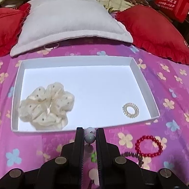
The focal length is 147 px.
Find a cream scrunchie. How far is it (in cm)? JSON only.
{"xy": [46, 105], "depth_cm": 30.2}
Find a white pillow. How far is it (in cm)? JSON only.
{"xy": [71, 21], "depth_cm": 42.4}
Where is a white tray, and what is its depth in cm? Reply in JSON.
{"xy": [148, 94], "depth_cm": 36.9}
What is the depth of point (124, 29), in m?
0.505
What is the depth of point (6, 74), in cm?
37.1
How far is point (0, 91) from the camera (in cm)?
34.1
